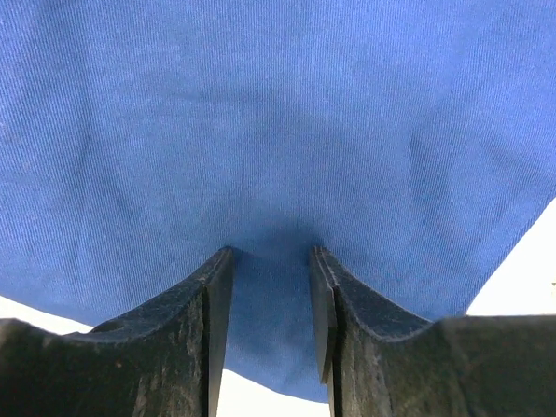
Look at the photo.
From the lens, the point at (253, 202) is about 14.7 cm away.
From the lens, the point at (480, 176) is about 14.5 cm away.
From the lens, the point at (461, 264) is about 15.8 cm away.
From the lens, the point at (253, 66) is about 13.0 cm away.
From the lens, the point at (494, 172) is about 14.4 cm away.
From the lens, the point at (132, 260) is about 15.5 cm away.
